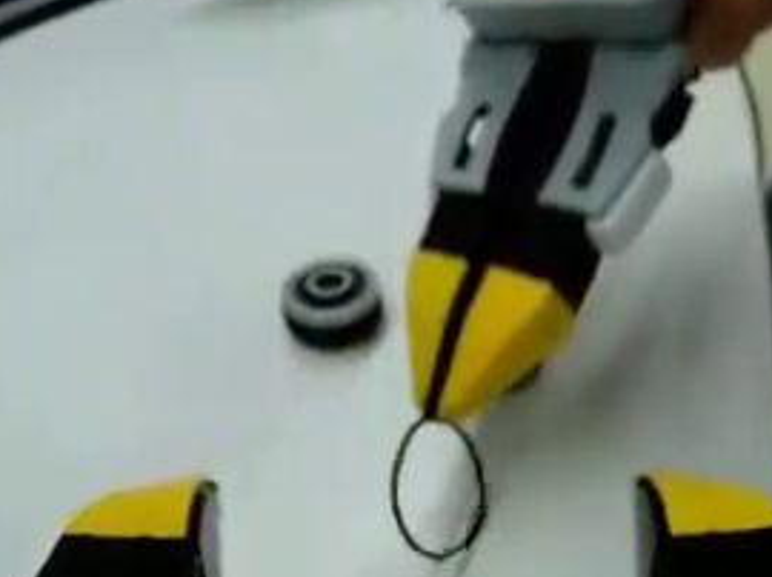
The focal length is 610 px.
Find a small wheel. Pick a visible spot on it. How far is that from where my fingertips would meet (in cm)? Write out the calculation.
Where the fingertips would meet: at (432, 487), depth: about 11.6 cm
Small wheel: at (330, 298), depth: about 24.2 cm
Ahead = object depth - fingertip depth = 24.2 - 11.6 = 12.6 cm
Right of the fingertips: about -3.8 cm
Down from the fingertips: about -2.0 cm
Distance = sqrt(ahead^2 + right^2 + down^2) = sqrt(12.6^2 + (-3.8)^2 + (-2.0)^2) = 13.3 cm
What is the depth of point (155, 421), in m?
0.211
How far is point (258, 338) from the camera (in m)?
0.251
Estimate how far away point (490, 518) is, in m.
0.173
